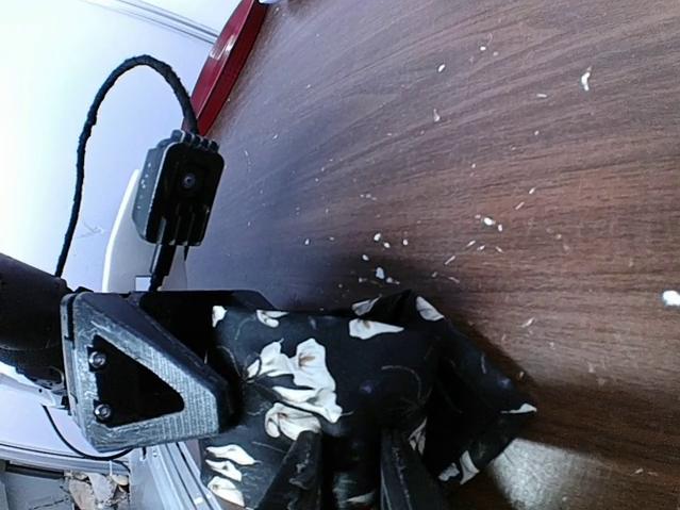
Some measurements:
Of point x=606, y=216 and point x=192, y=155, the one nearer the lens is point x=606, y=216.
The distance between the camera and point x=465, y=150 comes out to 11.8cm.
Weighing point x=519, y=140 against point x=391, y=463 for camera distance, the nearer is point x=391, y=463.
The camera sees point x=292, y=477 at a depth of 6.8cm.
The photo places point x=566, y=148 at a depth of 8.7cm.
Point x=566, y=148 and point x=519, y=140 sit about 1.7cm from each other.
